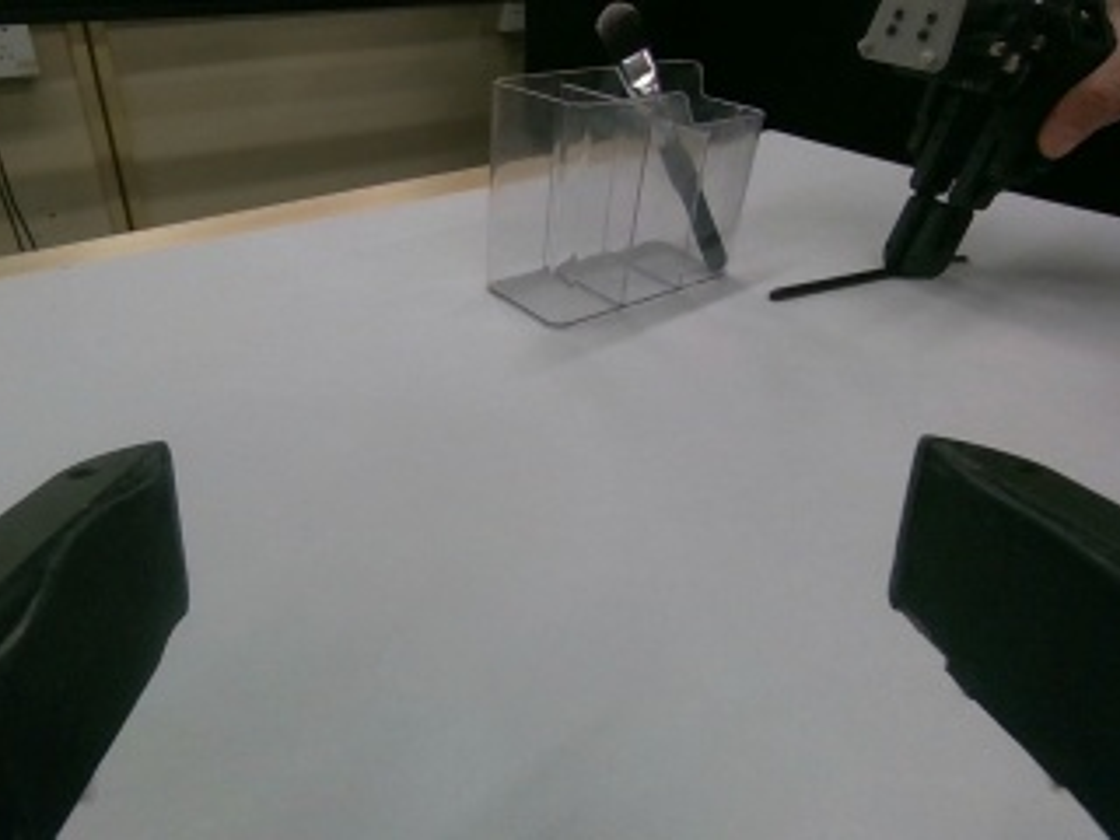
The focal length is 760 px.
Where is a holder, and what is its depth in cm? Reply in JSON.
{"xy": [617, 166], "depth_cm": 32.6}
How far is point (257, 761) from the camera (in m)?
0.17
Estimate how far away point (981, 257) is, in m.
0.44
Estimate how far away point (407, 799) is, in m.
0.17
